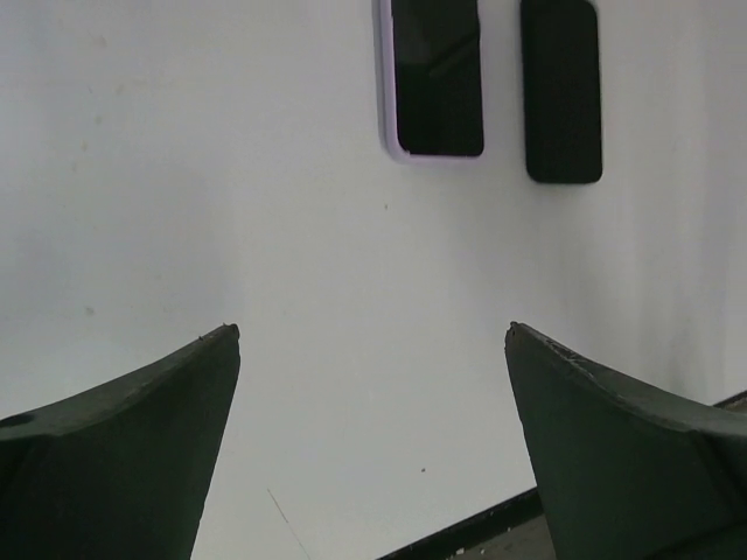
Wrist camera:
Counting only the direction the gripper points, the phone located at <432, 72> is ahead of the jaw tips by 0.213 m.
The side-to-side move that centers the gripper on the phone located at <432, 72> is 0.040 m to the right.
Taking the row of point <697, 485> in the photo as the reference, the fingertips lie above it.
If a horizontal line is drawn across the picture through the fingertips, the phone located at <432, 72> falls above it.
